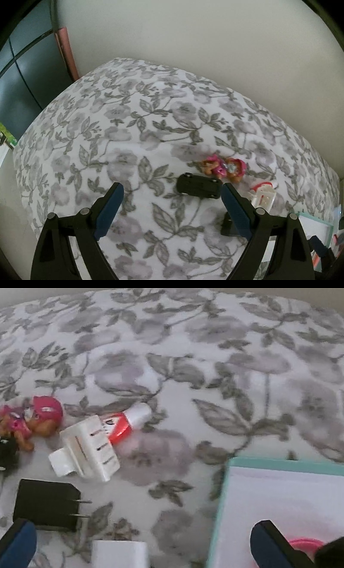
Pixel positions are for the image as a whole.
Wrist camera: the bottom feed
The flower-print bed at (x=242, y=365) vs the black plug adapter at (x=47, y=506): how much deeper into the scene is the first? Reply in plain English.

Depth difference is 83 mm.

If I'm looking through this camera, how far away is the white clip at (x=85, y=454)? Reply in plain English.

It's about 199 mm away.

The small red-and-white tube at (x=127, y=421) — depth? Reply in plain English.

Looks like 235 mm.

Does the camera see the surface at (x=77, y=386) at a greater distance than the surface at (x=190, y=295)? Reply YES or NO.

NO.

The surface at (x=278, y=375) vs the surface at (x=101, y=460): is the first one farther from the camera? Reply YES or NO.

YES.

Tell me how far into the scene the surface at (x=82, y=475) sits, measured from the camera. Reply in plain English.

216 mm from the camera.

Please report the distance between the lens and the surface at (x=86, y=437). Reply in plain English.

Maybe 195 mm.

